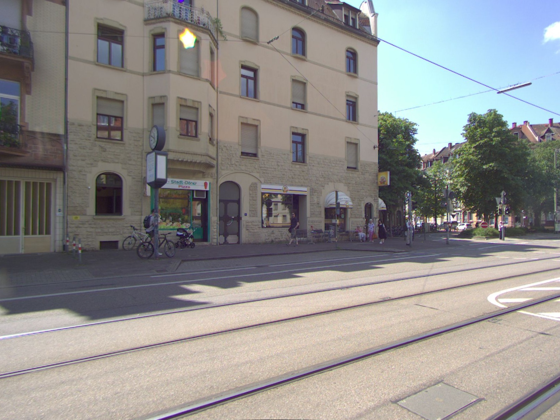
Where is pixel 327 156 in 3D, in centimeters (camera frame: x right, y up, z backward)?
(336, 366, -2455)

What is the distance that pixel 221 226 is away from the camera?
2011cm

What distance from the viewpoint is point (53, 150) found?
1535cm

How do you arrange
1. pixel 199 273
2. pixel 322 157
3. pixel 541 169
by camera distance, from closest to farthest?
pixel 199 273
pixel 322 157
pixel 541 169

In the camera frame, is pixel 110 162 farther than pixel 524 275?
Yes

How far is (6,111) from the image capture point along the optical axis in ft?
61.6

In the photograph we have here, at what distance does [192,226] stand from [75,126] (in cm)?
722

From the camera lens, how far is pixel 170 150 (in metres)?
17.2

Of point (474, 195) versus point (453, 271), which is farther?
point (474, 195)

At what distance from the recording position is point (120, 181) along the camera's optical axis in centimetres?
1688

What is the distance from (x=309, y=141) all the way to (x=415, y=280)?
54.8 ft

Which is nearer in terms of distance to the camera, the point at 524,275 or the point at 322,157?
the point at 524,275

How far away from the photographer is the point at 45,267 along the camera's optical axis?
11.0m

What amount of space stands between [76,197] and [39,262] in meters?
4.74

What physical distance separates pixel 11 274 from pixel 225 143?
12.4m

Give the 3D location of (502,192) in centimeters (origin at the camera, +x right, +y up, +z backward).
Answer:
(2337, 177, -3614)

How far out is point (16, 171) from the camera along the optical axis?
14.6 metres

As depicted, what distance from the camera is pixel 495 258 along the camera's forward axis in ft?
42.3

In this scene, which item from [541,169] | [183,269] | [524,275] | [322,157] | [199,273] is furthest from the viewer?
[541,169]

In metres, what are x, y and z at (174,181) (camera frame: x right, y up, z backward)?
(-5.53, 1.46, -18.07)

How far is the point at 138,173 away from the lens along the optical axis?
17302 millimetres

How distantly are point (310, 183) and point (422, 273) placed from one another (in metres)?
14.9

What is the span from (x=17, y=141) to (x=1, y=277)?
7.50 m
